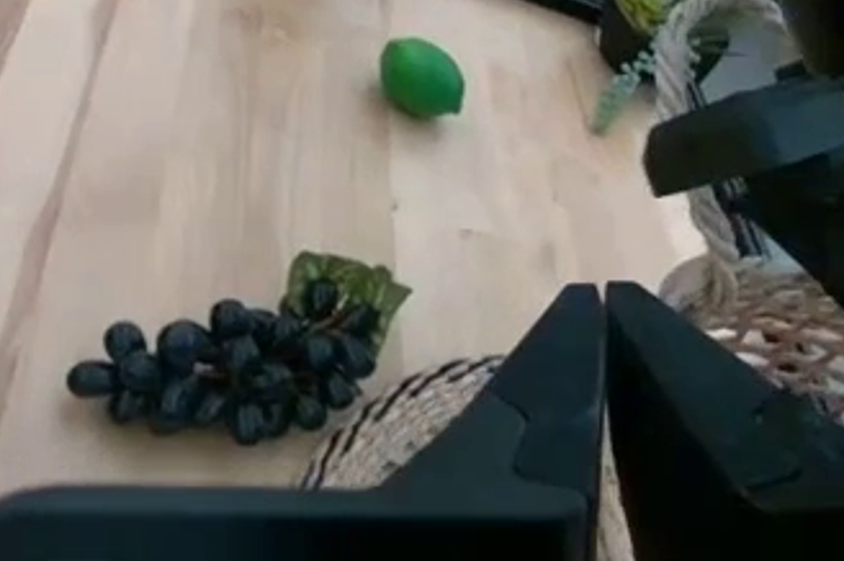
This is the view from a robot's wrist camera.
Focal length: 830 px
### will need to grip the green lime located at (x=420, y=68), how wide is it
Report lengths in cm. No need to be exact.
roughly 6 cm

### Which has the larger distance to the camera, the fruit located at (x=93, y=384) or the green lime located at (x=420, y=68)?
the green lime

